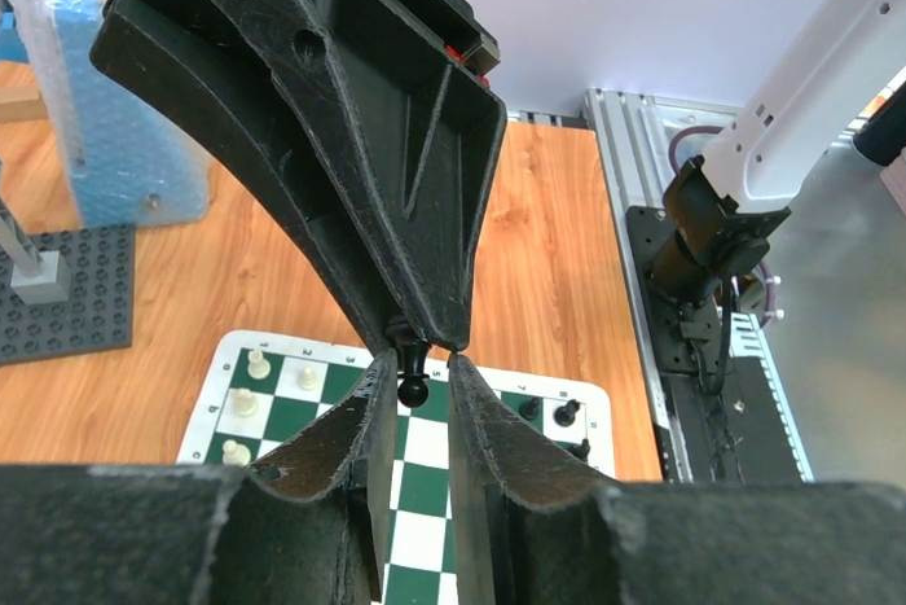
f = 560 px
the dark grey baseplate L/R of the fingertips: Left
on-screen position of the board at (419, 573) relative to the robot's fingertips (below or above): Below
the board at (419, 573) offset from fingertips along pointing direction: 17 millimetres
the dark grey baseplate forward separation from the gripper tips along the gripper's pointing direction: 178 millimetres
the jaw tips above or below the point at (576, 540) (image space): Above
